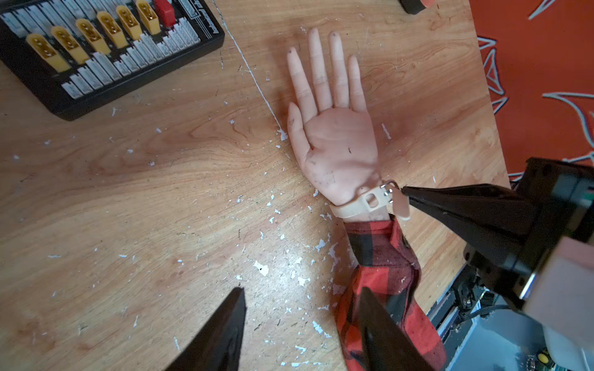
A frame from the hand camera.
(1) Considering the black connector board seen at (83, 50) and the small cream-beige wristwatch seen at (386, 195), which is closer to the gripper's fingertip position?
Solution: The small cream-beige wristwatch.
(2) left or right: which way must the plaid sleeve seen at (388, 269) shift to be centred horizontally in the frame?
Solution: Left.
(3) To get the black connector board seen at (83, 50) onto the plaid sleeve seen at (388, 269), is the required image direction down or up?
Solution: Down.
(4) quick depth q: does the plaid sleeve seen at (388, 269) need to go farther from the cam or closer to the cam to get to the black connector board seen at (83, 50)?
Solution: Closer.
